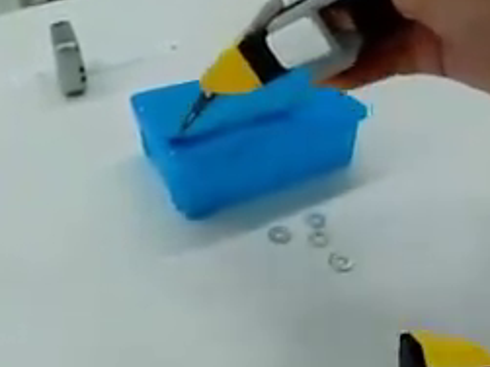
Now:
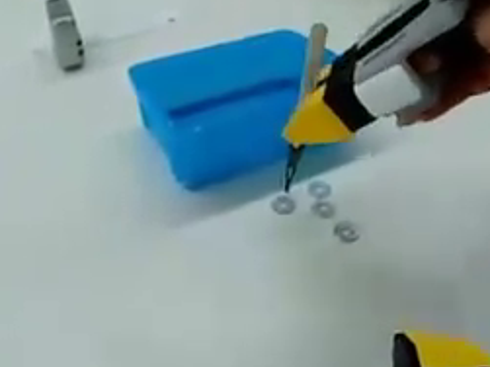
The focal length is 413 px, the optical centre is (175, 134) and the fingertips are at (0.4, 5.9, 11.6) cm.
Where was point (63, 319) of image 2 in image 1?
[60, 336]
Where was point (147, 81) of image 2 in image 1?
[148, 109]
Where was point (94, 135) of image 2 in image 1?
[94, 161]
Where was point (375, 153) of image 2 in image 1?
[369, 182]
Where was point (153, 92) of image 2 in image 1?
[154, 121]
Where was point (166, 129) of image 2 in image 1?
[167, 158]
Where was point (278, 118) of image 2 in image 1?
[276, 149]
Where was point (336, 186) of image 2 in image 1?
[331, 216]
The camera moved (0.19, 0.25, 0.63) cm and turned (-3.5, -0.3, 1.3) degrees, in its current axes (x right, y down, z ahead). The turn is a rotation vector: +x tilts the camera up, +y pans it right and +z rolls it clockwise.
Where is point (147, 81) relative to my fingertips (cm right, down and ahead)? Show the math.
In image 1: (148, 109)
Lens distortion: small
Without the rotation = (148, 109) rotated by (3.5, 0.3, -1.3) degrees = (149, 84)
Disparity in y = 84 - 81 = 3 px, too small to triangulate
Depth ≈ 35.4 cm
Right of the camera = (x - centre x) × depth / focal length = (147 - 175) × 35.4 / 413 = -2.4 cm
Down from the camera = (y - centre y) × depth / focal length = (81 - 134) × 35.4 / 413 = -4.5 cm
From the fingertips = (right, down, depth) - fingertips = (-2.4, -4.5, 35.4) - (0.4, 5.9, 11.6) = (-2.8, -10.4, 23.8) cm
Would closing now pinch that exact spot? no
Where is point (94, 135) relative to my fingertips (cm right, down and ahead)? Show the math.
In image 1: (94, 161)
Lens distortion: small
Without the rotation = (94, 161) rotated by (3.5, 0.3, -1.3) degrees = (97, 138)
Disparity in x = 97 - 94 = 3 px, too small to triangulate
Depth ≈ 36.6 cm
Right of the camera = (x - centre x) × depth / focal length = (94 - 175) × 36.6 / 413 = -7.2 cm
Down from the camera = (y - centre y) × depth / focal length = (135 - 134) × 36.6 / 413 = 0.1 cm
From the fingertips = (right, down, depth) - fingertips = (-7.2, 0.1, 36.6) - (0.4, 5.9, 11.6) = (-7.6, -5.8, 25.0) cm
Would closing now pinch that exact spot? no
